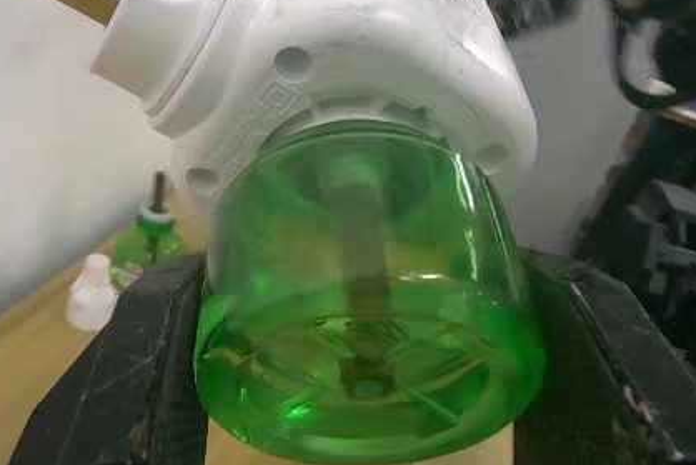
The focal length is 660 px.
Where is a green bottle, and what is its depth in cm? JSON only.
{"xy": [367, 335], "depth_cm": 7.3}
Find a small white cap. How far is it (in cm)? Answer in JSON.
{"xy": [90, 302], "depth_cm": 35.9}
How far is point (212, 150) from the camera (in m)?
0.10
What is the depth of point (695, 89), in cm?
31.9
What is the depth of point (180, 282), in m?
0.08
